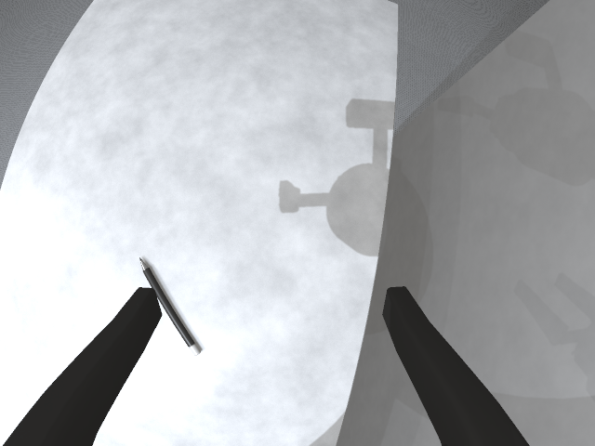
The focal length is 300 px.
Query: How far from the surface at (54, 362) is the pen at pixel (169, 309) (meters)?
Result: approx 0.215 meters
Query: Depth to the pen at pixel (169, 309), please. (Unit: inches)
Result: Depth: 13.0 inches.
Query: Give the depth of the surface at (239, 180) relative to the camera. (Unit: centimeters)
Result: It's about 37.6 centimeters away.
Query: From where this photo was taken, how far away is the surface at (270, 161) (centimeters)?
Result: I'd say 38.6 centimeters.
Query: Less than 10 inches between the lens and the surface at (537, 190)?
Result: no
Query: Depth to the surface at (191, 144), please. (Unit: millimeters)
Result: 372 millimeters.
